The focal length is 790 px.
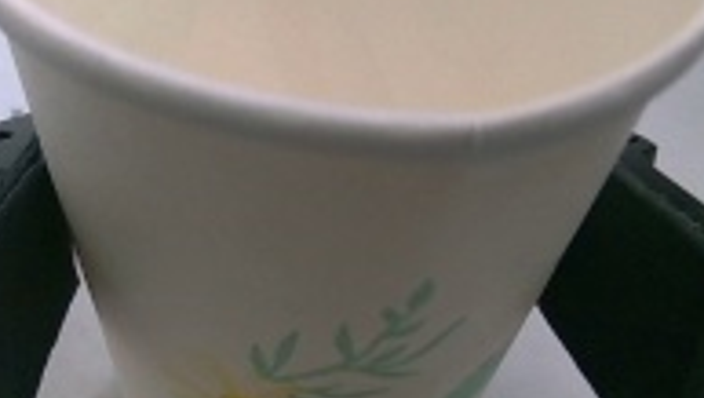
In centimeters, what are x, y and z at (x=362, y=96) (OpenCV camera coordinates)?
(0.1, -1.3, 10.2)

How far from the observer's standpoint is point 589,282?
0.09m

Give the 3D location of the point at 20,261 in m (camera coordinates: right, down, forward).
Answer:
(-0.034, 0.006, 0.078)

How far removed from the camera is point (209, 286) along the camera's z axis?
0.06 meters

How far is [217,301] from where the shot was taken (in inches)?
2.50

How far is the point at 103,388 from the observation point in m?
0.12

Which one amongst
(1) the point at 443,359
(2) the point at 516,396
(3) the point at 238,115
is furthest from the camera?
(2) the point at 516,396

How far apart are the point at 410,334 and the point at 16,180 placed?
0.04 meters

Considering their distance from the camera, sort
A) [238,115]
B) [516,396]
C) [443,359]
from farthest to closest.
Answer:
[516,396]
[443,359]
[238,115]

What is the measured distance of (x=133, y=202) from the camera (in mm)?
59

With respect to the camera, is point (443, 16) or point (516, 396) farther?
point (516, 396)

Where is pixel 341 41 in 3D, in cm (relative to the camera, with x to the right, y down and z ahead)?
(-0.2, -2.0, 9.9)

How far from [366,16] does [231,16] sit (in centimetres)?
1.6

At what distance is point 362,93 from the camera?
0.10 meters

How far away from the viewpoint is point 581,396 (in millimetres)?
138

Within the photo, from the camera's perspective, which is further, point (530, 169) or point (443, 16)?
point (443, 16)

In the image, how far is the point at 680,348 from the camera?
0.265 feet

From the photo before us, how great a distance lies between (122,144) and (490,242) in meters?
0.03

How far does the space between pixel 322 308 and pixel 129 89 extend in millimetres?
23

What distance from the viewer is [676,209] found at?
82 millimetres

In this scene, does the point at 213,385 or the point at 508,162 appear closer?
the point at 508,162

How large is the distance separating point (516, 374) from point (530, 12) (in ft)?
0.24

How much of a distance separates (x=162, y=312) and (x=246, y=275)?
13 millimetres
